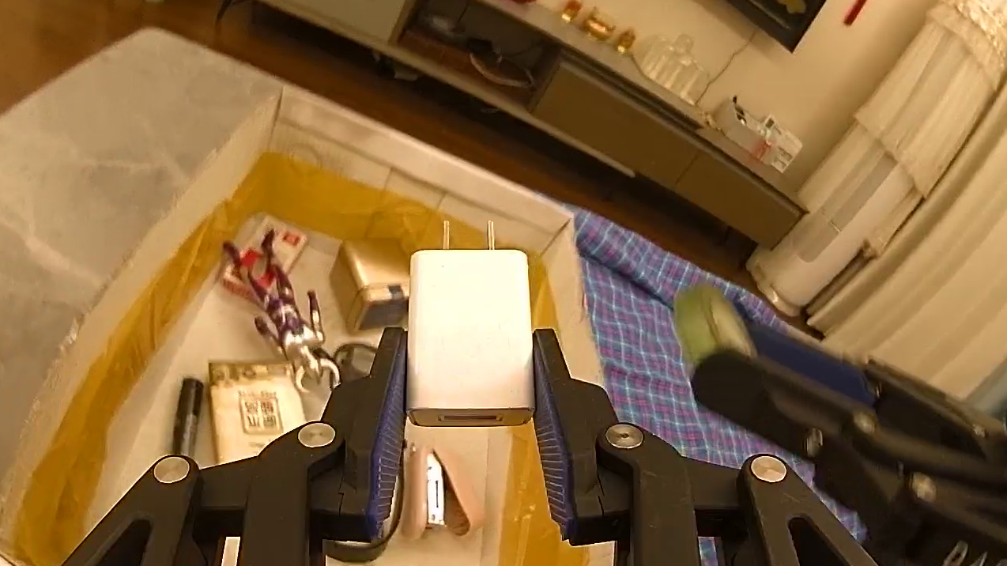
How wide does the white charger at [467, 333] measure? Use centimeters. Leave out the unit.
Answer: 2.9
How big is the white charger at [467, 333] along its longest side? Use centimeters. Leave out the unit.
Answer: 4.3
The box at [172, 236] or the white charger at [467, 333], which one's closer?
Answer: white charger
